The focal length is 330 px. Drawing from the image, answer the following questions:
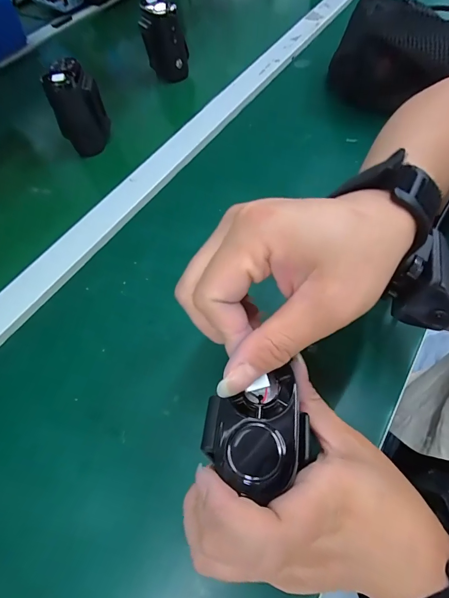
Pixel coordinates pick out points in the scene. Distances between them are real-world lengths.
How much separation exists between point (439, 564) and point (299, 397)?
10.2 cm

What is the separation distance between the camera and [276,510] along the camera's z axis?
0.425 feet

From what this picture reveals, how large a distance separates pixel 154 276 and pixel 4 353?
140 millimetres

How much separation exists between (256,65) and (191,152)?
0.685 ft

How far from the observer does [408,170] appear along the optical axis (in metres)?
0.175

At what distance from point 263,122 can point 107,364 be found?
354 mm

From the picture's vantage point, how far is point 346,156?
38.6cm

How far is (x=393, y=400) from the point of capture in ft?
0.771

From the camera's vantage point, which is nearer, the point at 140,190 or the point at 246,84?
the point at 140,190

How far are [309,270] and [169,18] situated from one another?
0.474 meters

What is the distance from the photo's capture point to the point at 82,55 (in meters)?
0.760

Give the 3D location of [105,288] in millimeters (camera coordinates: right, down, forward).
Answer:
(-109, -10, 310)

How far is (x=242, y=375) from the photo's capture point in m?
0.148

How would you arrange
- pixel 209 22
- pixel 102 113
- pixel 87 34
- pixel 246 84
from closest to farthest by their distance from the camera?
pixel 102 113 → pixel 246 84 → pixel 87 34 → pixel 209 22

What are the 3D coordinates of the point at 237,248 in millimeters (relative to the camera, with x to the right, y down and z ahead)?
(6, -21, 141)

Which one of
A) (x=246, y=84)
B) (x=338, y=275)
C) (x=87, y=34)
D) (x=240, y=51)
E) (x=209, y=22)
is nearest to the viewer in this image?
(x=338, y=275)

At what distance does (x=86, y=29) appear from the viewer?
0.711 meters

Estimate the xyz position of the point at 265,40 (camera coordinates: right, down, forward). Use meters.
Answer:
(0.129, -0.804, 1.060)

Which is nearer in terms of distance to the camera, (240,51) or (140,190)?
(140,190)

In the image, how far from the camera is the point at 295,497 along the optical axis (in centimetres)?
13.5

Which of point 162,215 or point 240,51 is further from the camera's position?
point 240,51

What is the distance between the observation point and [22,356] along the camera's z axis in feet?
0.930

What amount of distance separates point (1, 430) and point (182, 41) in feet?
1.702
